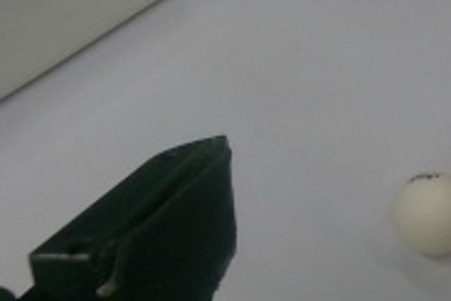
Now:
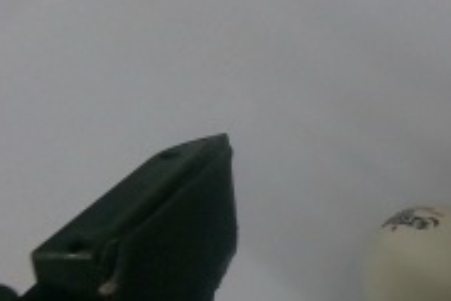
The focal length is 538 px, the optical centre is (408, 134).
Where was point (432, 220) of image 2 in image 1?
[435, 175]
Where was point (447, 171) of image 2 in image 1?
[439, 170]
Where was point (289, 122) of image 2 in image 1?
[333, 144]
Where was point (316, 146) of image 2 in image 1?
[352, 158]
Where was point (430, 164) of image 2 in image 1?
[428, 166]
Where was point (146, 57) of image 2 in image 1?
[231, 108]
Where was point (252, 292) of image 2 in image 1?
[315, 244]
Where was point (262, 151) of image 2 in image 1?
[316, 162]
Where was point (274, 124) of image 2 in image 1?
[323, 146]
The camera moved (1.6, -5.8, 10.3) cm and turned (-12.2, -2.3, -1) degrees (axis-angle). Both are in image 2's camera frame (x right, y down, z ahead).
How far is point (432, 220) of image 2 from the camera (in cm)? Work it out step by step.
Same point in image 1: (435, 175)
Lens distortion: small
Without the rotation = (435, 175) rotated by (12.2, 2.3, 1) degrees = (457, 61)
Disparity in y = 61 - 220 = -159 px
Pixels from centre = 61 - 134 = -73 px
Depth = (focal length · move down - pixels from centre · move ahead) / disparity = (538 · (-5.8) - (-73) · 10.3) / (-159) = (-3120.4 - (-751.9)) / (-159) = -2368.5 / (-159) = 14.9 cm
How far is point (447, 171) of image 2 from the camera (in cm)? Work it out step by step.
Same point in image 1: (439, 170)
Lens distortion: small
Without the rotation = (439, 170) rotated by (12.2, 2.3, 1) degrees = (462, 55)
Disparity in y = 55 - 171 = -116 px
Pixels from centre = 55 - 134 = -79 px
Depth = (focal length · move down - pixels from centre · move ahead) / disparity = (538 · (-5.8) - (-79) · 10.3) / (-116) = (-3120.4 - (-813.7)) / (-116) = -2306.7 / (-116) = 19.9 cm
